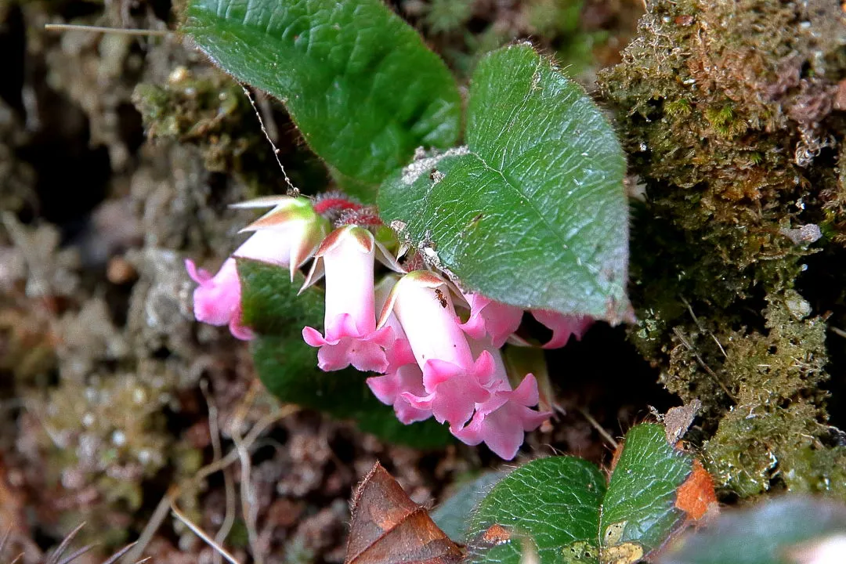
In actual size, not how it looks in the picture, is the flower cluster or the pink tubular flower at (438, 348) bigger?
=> The flower cluster
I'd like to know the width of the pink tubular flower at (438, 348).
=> Roughly 0.7 cm
